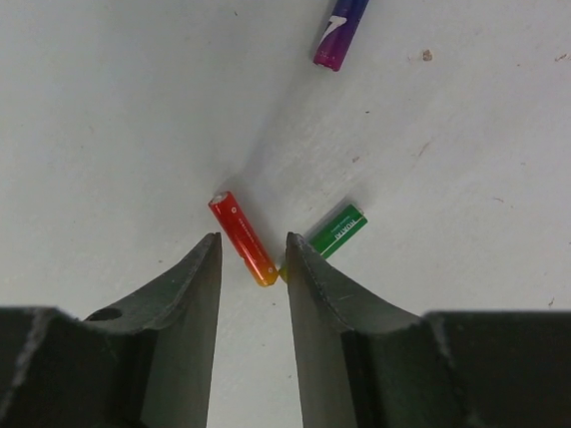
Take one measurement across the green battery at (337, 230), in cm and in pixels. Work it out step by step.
Actual size ~ 1.1 cm
Edges: (329, 221), (346, 240)
Size in pixels = sqrt((346 - 329)**2 + (240 - 221)**2) = 25 px
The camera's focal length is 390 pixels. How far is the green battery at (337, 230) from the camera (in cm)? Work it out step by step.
Distance from the camera = focal length * actual size / size in pixels = 390 * 1.1 / 25 = 17.2 cm
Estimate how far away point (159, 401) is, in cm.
6.1
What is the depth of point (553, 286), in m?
0.191
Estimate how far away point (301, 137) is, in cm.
15.3
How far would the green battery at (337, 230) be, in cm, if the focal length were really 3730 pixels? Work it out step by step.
Distance from the camera = focal length * actual size / size in pixels = 3730 * 1.1 / 25 = 164.1 cm
